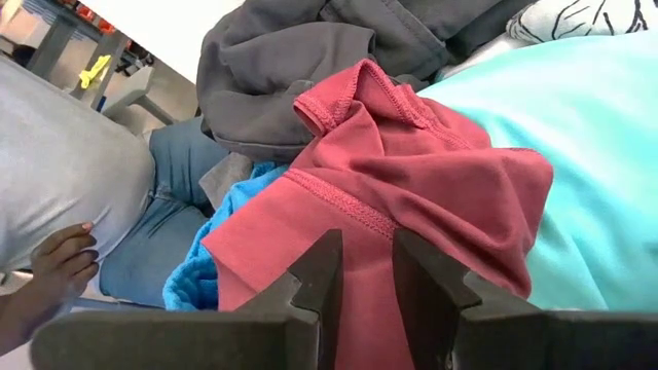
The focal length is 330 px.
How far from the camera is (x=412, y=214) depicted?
0.351 feet

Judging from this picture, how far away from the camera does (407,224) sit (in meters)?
0.106

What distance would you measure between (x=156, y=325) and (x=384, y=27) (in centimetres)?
24.4

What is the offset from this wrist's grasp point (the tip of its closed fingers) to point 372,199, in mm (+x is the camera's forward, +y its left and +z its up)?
(2, -3, 14)

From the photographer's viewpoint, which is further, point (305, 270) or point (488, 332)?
point (305, 270)

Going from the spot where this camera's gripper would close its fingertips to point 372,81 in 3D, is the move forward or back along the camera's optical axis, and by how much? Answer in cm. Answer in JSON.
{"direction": "forward", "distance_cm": 2.8}

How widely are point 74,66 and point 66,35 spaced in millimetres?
221

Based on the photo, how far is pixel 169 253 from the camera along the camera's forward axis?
2.455 feet

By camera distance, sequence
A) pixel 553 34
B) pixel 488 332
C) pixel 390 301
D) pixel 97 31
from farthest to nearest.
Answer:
pixel 97 31 → pixel 553 34 → pixel 390 301 → pixel 488 332

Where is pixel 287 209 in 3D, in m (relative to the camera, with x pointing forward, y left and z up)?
(0.116, 0.015, -0.008)

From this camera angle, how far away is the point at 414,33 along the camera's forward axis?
24.1cm

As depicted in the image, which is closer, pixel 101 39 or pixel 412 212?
pixel 412 212

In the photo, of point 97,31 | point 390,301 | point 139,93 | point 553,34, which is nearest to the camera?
point 390,301

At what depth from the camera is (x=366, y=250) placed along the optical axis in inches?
4.28

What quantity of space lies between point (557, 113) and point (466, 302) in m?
0.120

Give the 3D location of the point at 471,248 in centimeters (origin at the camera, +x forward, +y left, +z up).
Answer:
(10.6, -4.5, -2.0)

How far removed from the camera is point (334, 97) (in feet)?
0.443

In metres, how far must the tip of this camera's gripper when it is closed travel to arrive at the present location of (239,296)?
0.046

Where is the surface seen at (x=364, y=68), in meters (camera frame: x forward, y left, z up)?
(0.138, -0.014, 0.049)

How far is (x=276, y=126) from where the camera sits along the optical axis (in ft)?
0.761

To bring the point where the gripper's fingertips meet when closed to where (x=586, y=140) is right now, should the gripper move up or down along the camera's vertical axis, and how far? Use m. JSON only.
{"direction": "up", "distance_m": 0.037}

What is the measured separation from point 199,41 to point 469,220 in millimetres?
372

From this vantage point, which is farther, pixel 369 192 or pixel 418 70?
pixel 418 70

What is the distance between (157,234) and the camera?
76.5cm

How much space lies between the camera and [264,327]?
0.113 feet

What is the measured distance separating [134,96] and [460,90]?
3.492ft

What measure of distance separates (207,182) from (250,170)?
60 millimetres
